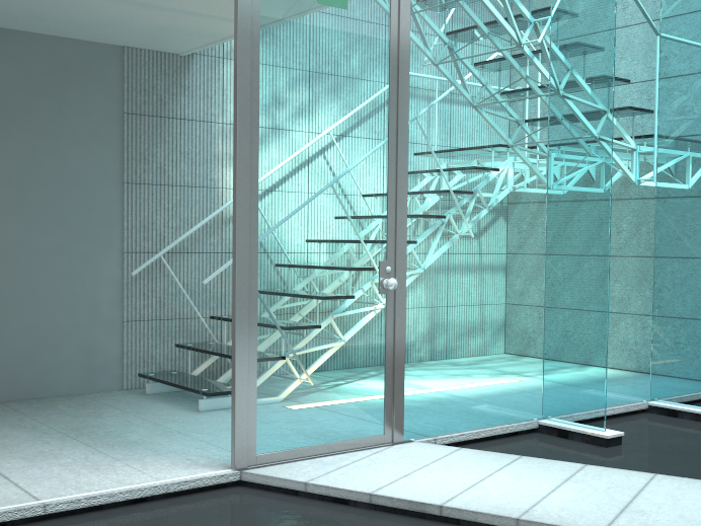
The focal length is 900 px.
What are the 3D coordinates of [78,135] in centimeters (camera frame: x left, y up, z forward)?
(153, 72, 506)

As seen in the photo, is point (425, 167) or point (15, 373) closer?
point (425, 167)

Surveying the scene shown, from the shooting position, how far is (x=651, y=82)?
5050 millimetres

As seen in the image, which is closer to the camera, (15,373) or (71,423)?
(71,423)

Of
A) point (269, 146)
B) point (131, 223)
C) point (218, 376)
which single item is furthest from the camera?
point (218, 376)

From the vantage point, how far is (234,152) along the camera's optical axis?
11.2 ft

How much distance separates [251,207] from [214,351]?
173 centimetres

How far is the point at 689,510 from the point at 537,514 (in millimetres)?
528

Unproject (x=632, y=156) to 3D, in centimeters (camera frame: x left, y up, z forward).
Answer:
(-155, 58, 496)

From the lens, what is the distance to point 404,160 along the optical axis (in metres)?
3.93

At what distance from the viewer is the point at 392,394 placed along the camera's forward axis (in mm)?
3930

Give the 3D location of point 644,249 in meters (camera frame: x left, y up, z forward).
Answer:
(-1.65, 0.07, 5.06)

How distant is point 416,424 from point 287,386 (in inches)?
29.1

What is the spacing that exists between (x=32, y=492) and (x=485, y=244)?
89.5 inches

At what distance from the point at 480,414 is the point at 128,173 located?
2.48m

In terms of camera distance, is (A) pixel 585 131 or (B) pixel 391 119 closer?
(B) pixel 391 119

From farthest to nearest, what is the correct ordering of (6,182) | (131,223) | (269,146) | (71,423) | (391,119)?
(131,223) > (6,182) > (71,423) > (391,119) > (269,146)

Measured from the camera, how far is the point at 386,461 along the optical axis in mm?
3614

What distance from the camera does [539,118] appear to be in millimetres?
4476

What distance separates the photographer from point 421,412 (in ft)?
13.3

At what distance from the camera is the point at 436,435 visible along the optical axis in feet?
13.4

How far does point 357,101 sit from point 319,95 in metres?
0.19

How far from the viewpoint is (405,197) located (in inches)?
155
